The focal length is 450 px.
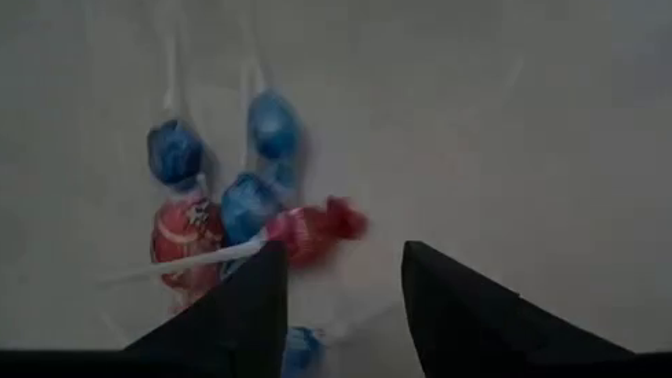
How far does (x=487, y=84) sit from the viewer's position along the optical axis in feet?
0.556

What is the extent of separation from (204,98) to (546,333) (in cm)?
16.4

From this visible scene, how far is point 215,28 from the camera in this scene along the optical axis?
0.666 ft

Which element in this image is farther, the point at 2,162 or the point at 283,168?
the point at 2,162

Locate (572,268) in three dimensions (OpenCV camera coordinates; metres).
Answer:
(0.073, 0.025, 0.143)

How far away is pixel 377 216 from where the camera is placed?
160 mm

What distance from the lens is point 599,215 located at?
14.7cm

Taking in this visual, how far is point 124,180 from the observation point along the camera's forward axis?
0.602ft

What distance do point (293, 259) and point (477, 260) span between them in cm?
6.0

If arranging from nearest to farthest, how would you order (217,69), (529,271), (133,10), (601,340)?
(601,340) → (529,271) → (217,69) → (133,10)

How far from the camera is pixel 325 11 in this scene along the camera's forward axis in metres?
0.194

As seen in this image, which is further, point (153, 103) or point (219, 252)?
point (153, 103)

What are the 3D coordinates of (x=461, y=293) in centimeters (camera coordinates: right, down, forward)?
(2.1, 1.8, 7.8)

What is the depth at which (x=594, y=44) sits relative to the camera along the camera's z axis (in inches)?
6.59

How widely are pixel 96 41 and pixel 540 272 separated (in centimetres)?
22.1

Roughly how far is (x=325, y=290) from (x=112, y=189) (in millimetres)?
102

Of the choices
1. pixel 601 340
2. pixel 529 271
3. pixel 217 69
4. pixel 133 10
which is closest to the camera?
pixel 601 340

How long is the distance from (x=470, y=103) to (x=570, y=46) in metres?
0.043

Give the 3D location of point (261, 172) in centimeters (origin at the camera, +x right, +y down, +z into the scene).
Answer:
(-2.8, -0.6, 16.4)

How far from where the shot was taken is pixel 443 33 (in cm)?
18.0

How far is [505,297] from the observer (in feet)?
0.255

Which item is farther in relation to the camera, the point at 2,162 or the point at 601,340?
the point at 2,162

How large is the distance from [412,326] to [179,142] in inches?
4.35
